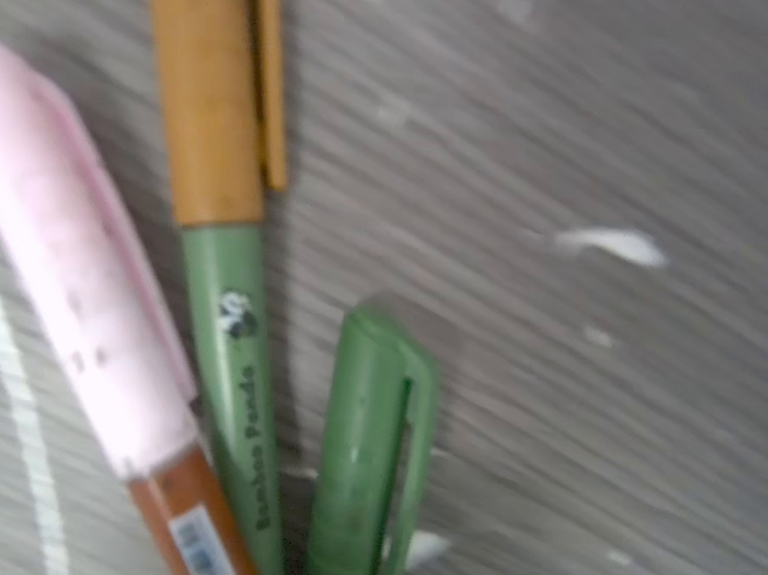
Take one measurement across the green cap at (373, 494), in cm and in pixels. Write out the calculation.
Real span ≈ 1.7 cm
Edge pixels: (316, 485), (420, 502)
Apparent span = √((420 − 316)² + (502 − 485)²) = 105 px
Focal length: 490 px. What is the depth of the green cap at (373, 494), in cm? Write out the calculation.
Depth = focal length × real span / apparent span = 490 × 1.7 / 105 = 7.9 cm
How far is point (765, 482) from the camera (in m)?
0.087
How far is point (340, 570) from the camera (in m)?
0.079
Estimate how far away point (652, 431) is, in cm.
8.6
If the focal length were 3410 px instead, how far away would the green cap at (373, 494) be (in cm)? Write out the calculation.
Depth = focal length × real span / apparent span = 3410 × 1.7 / 105 = 55.2 cm
